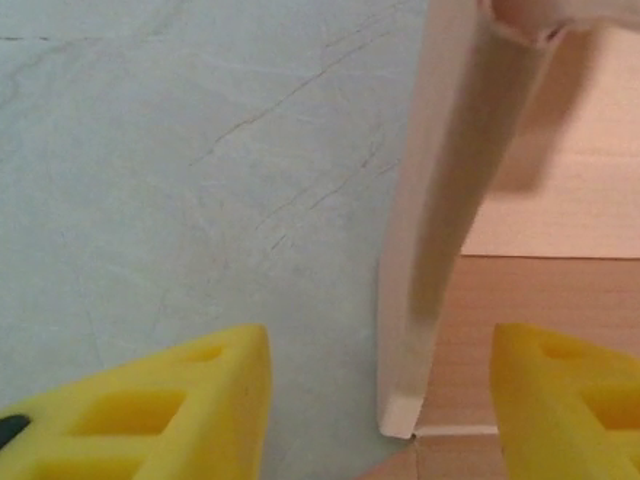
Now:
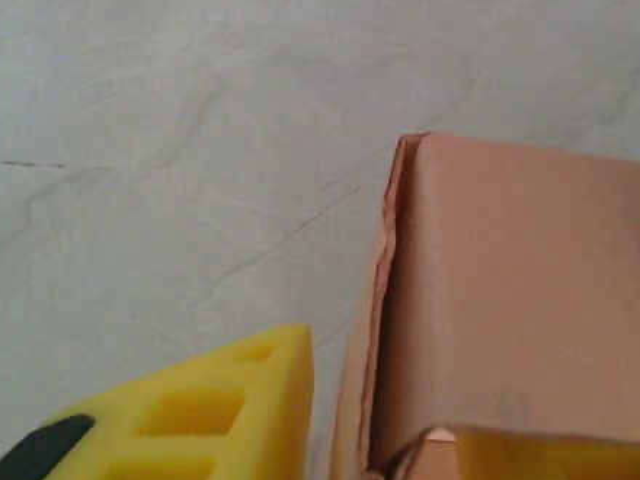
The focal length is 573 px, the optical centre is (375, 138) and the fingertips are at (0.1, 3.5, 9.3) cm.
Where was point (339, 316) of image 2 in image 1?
[349, 166]
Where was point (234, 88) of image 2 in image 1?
out of view
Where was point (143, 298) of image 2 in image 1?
[141, 158]
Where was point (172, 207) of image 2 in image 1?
[166, 72]
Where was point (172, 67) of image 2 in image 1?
out of view
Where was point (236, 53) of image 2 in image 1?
out of view
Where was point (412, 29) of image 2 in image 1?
out of view
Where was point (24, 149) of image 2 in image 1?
[5, 24]
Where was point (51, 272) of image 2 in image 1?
[43, 137]
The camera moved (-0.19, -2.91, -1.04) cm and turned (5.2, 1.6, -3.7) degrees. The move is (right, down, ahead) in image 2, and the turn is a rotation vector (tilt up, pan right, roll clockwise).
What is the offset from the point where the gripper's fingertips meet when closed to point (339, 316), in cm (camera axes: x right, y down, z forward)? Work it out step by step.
In image 1: (349, 166)
Lens distortion: small
Corrected for the turn = (349, 166) rotated by (-5.2, -1.6, 3.7) degrees = (329, 216)
Shift in y = 216 - 316 = -100 px
Pixels from centre = 216 - 138 = 78 px
Depth = (focal length * move down - pixels from centre * move ahead) / shift = (573 * (-2.91) - 78 * (-1.04)) / (-100) = (-1667.43 - (-81.12)) / (-100) = -1586.31 / (-100) = 15.9 cm
Right of the camera = (x - centre x) * depth / focal length = (339 - 375) * 15.9 / 573 = -1.0 cm
Down from the camera = (y - centre y) * depth / focal length = (316 - 138) * 15.9 / 573 = 4.9 cm
From the fingertips = (right, down, depth) - fingertips = (-1.0, 4.9, 15.9) - (0.1, 3.5, 9.3) = (-1.1, 1.4, 6.6) cm
Between the fingers? no
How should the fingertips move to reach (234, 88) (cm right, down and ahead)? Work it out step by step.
In image 1: out of view, so can't triangulate
Estimated depth ~ 20.9 cm
Right of the camera = (x - centre x) * depth / focal length = (234 - 375) * 20.9 / 573 = -5.1 cm
Down from the camera = (y - centre y) * depth / focal length = (88 - 138) * 20.9 / 573 = -1.8 cm
From the fingertips = (right, down, depth) - fingertips = (-5.1, -1.8, 20.9) - (0.1, 3.5, 9.3) = (-5.2, -5.3, 11.6) cm
Between the fingers? no
